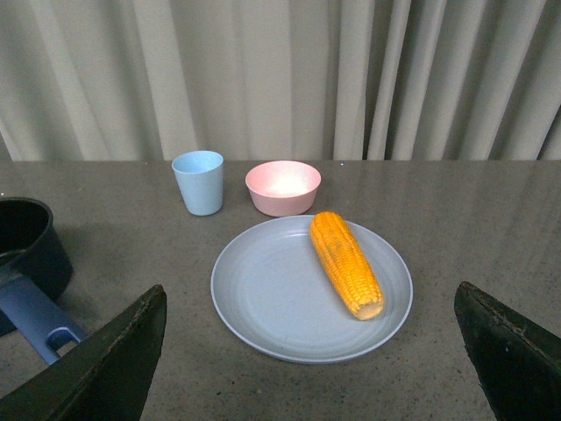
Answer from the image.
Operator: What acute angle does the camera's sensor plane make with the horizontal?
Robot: approx. 57 deg
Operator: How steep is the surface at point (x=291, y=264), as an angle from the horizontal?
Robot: approx. 1 deg
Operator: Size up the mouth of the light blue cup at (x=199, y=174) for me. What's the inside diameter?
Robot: approx. 0.07 m
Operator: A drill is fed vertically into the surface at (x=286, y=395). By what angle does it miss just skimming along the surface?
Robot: approx. 90 deg
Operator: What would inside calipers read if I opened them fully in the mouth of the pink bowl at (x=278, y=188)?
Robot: approx. 0.10 m
